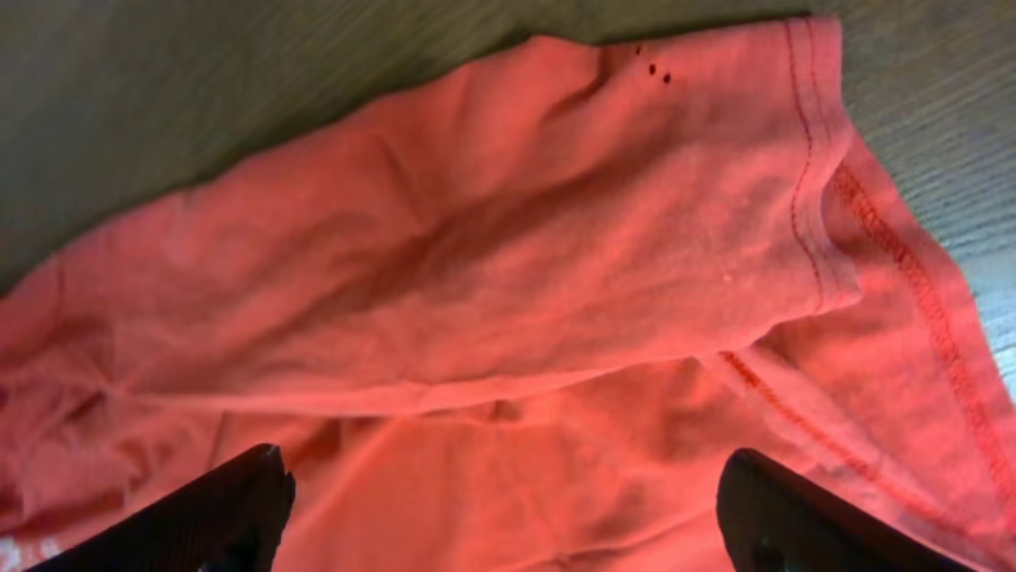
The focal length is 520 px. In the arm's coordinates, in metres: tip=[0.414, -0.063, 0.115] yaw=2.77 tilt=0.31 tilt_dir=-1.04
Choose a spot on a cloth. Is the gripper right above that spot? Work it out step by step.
Cloth: at (583, 275)
Going straight down, the gripper lands at: (576, 306)
Gap right in the image: about 0.003 m
Gap up in the image: about 0.013 m
Image right, in the arm's axes = (cos(yaw), sin(yaw)) = (cos(2.77), sin(2.77)) = (-0.932, 0.363)
Image up, in the arm's axes = (-sin(yaw), cos(yaw)) = (-0.363, -0.932)
Move = gap right * image right + gap up * image up = 0.003 * (-0.932, 0.363) + 0.013 * (-0.363, -0.932) = (-0.008, -0.011) m
Goal = tip + move = (0.414, -0.063) + (-0.008, -0.011) = (0.406, -0.074) m
Length of the move = sqrt((-0.008)^2 + (-0.011)^2) = 0.014 m
Lined up (within 0.02 m)? 0.014 < 0.02, so yes
